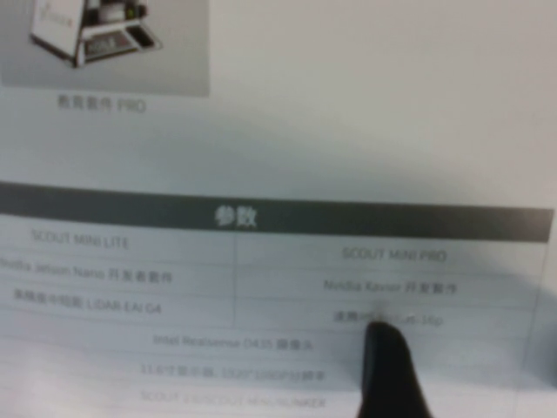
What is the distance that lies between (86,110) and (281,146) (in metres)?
0.039

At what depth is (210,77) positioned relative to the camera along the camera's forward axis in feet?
0.337

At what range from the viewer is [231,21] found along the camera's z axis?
100mm

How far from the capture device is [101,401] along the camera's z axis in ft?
0.409

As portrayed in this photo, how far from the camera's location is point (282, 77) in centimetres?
10.2

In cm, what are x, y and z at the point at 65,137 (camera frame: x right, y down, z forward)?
(-4.3, -1.7, 10.7)

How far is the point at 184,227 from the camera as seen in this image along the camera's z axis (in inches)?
4.37

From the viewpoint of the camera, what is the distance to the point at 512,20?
0.097 meters

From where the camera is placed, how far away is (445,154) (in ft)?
0.342

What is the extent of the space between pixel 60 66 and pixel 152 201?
31mm

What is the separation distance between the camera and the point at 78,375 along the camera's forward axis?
0.123 m

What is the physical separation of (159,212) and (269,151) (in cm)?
2.7

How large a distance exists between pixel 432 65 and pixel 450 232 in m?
0.033

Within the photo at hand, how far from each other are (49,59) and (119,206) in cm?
3.1

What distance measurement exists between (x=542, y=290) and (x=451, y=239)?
2.2cm

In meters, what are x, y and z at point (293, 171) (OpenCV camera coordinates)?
(0.004, -0.010, 0.107)

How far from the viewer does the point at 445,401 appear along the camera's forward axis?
11.9cm

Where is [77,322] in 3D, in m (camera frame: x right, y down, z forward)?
(-0.045, 0.023, 0.119)
